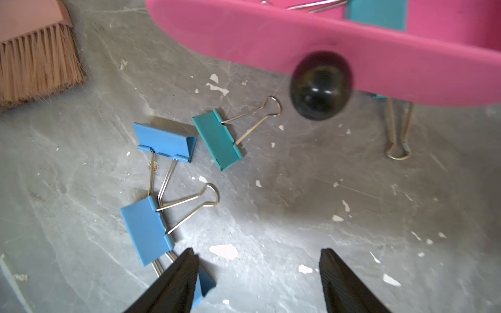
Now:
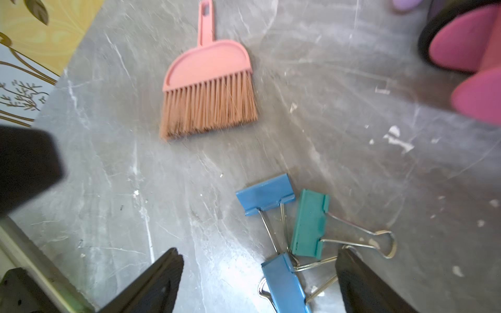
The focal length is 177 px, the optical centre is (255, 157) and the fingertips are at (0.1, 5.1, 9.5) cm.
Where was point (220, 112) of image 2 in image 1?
[35, 77]
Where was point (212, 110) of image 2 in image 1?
[23, 76]
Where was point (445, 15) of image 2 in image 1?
out of view
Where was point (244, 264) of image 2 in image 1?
[96, 227]
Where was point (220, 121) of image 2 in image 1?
[36, 89]
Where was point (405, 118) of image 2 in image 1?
[222, 65]
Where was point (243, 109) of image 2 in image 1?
[60, 71]
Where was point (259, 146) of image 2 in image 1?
[94, 110]
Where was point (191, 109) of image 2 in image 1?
out of view
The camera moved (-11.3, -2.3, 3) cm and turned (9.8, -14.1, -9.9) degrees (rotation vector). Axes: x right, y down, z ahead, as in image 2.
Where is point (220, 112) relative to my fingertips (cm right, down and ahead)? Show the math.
In image 1: (35, 77)
Lens distortion: small
With the camera's turn undone = (35, 77) rotated by (-9.8, 14.1, 9.9) degrees = (139, 100)
Parallax in x = 139 − 220 = -81 px
Pixels from centre = 139 − 255 = -116 px
Depth = (focal length × move right − pixels from centre × move ahead) ÷ parallax = (177 × (-11.3) − (-116) × 3) ÷ (-81) = (-2000.1 − (-348)) ÷ (-81) = -1652.1 ÷ (-81) = 20.4 cm
Right of the camera ≈ -4.0 cm
Down from the camera ≈ -4.8 cm
From the fingertips = (right, down, depth) − fingertips = (-4.0, -4.8, 20.4) − (0.1, 5.1, 9.5) = (-4.1, -9.9, 10.9) cm
If I closed now, would that point be between the fingertips? no
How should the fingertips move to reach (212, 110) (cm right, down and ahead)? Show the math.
In image 1: (23, 76)
Lens distortion: small
With the camera's turn undone = (23, 76) rotated by (-9.8, 14.1, 9.9) degrees = (133, 98)
Parallax in x = 133 − 212 = -79 px
Pixels from centre = 133 − 255 = -122 px
Depth = (focal length × move right − pixels from centre × move ahead) ÷ parallax = (177 × (-11.3) − (-122) × 3) ÷ (-79) = (-2000.1 − (-366)) ÷ (-79) = -1634.1 ÷ (-79) = 20.7 cm
Right of the camera ≈ -5.1 cm
Down from the camera ≈ -5.1 cm
From the fingertips = (right, down, depth) − fingertips = (-5.1, -5.1, 20.7) − (0.1, 5.1, 9.5) = (-5.2, -10.2, 11.2) cm
If I closed now, would that point be between the fingertips? no
